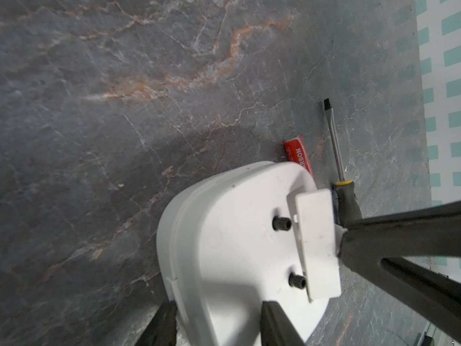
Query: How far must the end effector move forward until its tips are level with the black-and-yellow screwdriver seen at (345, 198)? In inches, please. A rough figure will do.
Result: That'd be 5 in.
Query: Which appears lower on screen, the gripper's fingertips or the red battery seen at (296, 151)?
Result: In the shot, the gripper's fingertips appear lower than the red battery seen at (296, 151).
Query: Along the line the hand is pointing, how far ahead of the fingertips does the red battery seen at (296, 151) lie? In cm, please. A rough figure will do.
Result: Something like 10 cm.
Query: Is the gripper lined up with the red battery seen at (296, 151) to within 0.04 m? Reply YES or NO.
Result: NO
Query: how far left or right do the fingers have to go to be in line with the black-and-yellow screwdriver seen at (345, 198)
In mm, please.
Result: 121 mm to the right, more or less.
